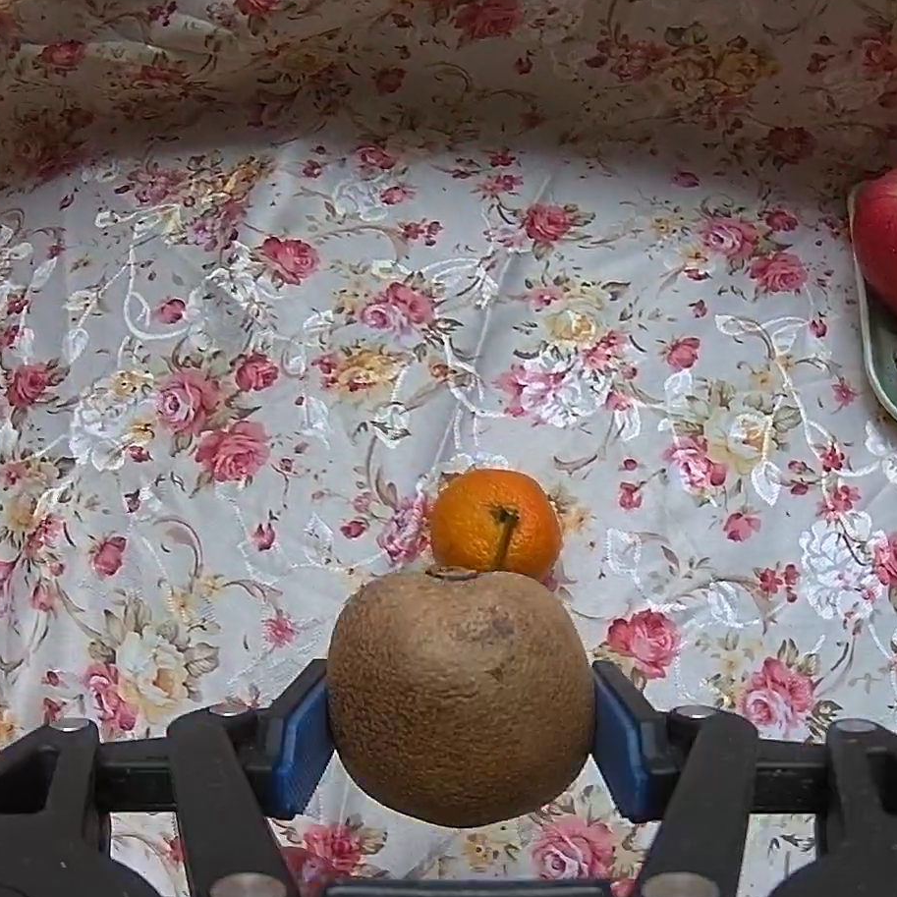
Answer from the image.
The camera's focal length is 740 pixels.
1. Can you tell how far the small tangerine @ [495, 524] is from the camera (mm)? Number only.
228
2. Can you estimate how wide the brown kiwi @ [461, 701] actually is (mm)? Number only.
47
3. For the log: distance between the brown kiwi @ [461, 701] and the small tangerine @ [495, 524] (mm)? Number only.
115
